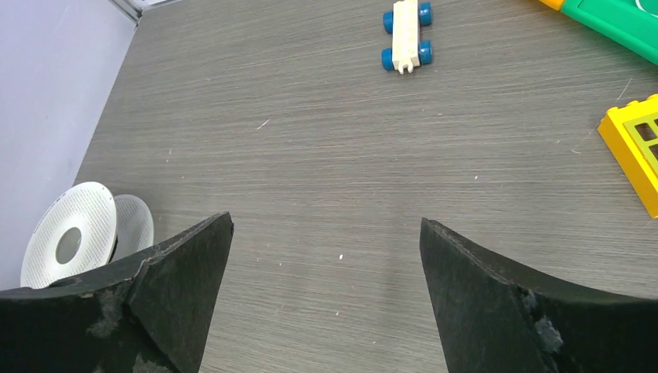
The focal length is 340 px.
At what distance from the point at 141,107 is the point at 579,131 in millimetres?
702

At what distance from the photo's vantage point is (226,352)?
0.407 metres

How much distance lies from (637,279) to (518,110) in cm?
19.1

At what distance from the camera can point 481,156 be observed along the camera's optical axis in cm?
36.8

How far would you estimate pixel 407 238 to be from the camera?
0.370 m

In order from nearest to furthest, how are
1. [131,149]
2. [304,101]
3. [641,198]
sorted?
[641,198], [304,101], [131,149]

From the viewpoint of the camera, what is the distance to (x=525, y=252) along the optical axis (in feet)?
1.052

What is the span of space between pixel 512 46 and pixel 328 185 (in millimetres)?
276

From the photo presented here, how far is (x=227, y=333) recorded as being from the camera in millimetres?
416

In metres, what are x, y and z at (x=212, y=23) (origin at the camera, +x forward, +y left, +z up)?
(0.660, 0.226, 0.318)

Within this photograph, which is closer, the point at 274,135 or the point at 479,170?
the point at 479,170

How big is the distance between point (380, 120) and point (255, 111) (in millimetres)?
207

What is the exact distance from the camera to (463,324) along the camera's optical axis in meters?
0.101

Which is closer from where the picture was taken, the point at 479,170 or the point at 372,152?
the point at 479,170

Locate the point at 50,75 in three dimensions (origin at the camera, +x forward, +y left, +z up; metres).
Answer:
(0.691, 0.570, 0.226)

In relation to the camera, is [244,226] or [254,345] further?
[244,226]

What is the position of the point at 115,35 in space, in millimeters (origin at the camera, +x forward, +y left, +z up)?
(810, 512, 361)

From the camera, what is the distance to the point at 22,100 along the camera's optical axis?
65.2 cm

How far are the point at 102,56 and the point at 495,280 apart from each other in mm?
959

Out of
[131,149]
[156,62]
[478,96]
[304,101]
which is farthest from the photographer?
[156,62]

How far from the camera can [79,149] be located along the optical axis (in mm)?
747

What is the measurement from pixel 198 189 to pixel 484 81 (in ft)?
1.388

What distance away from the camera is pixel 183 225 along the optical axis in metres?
0.506
